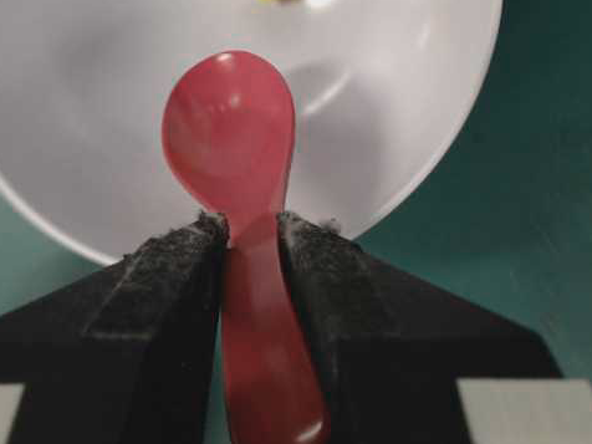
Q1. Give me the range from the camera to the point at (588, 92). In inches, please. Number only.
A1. 9.9

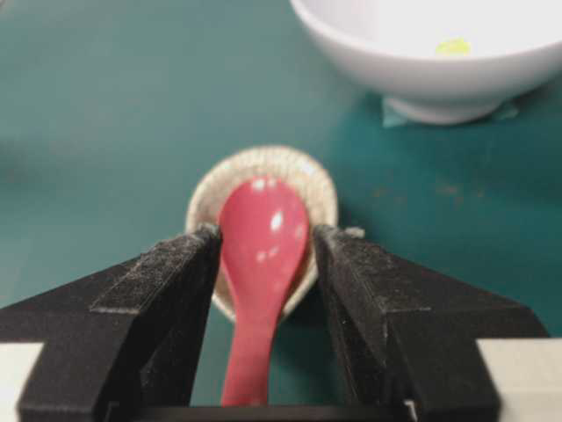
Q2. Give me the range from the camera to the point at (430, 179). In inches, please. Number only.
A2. 10.3

